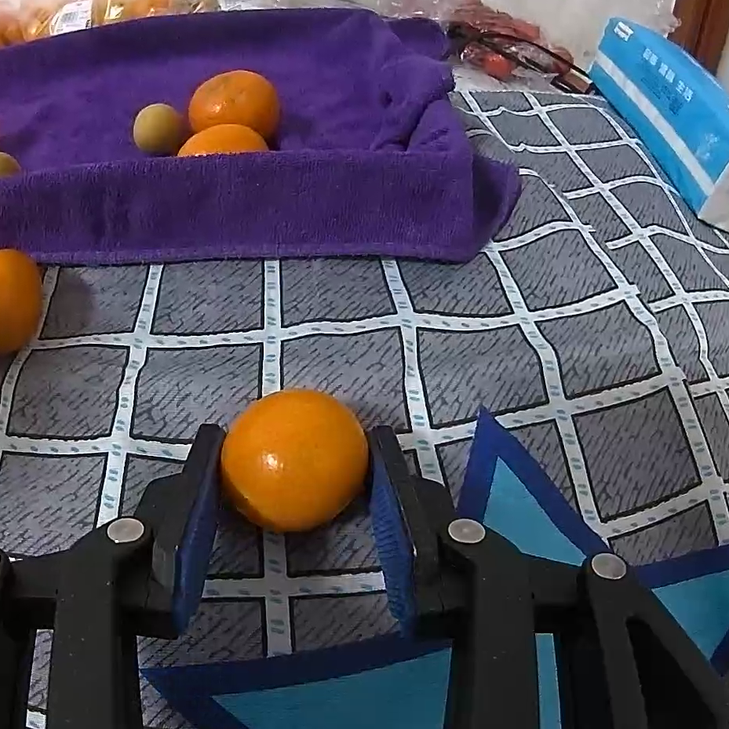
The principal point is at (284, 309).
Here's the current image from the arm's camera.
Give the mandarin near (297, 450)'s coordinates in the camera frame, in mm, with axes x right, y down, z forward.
(0, 28, 99)
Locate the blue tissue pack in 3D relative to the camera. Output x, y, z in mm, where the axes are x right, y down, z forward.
(213, -132, 201)
